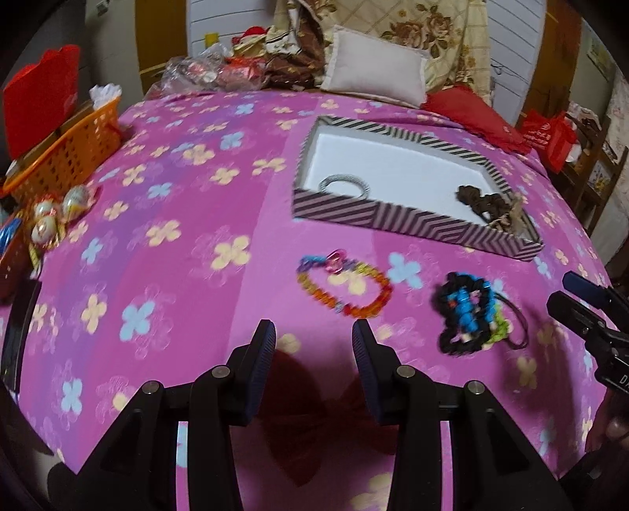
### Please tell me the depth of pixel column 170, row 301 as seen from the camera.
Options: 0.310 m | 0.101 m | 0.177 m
0.177 m

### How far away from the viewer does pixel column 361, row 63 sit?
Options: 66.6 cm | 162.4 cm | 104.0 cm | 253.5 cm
66.6 cm

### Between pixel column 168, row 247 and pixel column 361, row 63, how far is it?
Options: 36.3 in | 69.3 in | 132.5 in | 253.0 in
36.3 in

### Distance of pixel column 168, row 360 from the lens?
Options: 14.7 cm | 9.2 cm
14.7 cm

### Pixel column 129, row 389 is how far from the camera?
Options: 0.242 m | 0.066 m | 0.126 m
0.126 m

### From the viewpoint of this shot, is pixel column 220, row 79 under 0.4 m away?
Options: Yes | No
No

